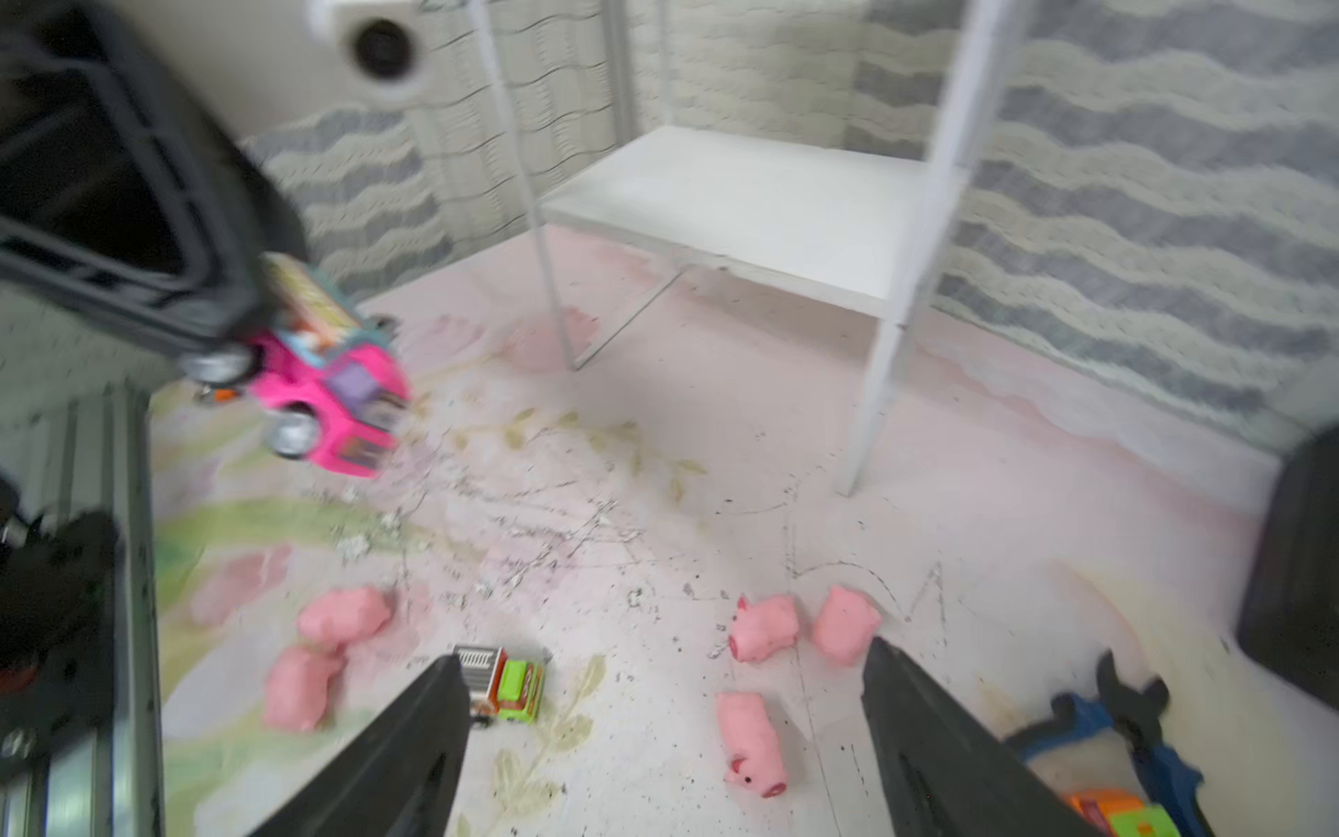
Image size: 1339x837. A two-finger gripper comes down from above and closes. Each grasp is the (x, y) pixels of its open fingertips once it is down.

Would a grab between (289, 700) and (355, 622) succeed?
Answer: No

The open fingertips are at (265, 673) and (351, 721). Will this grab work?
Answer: Yes

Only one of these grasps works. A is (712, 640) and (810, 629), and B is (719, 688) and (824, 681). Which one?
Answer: A

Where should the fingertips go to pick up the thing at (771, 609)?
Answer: [[750, 596], [774, 680]]

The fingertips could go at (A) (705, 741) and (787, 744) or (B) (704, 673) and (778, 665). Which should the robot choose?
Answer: A

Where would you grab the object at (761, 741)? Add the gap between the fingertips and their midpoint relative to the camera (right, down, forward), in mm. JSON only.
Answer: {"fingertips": [[704, 753], [793, 742]], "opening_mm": 49, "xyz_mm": [47, 172, 256]}

